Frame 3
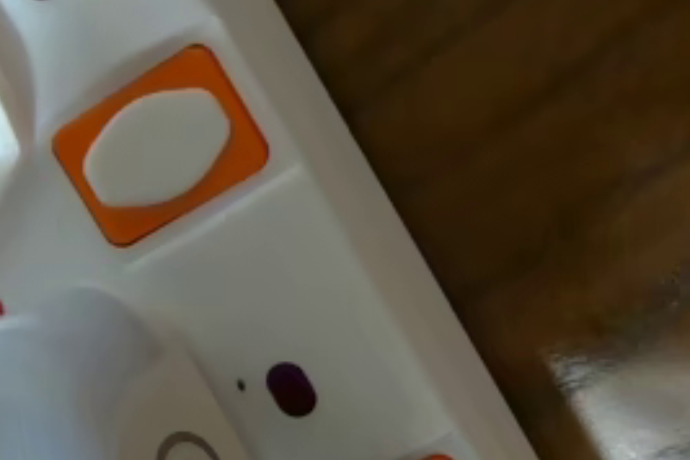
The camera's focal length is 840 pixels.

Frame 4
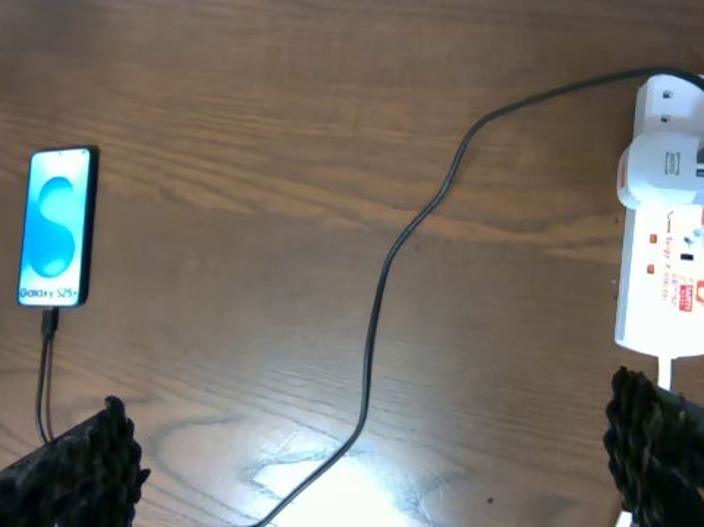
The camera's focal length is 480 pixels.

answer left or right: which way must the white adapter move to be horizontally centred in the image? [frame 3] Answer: right
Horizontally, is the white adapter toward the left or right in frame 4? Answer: right
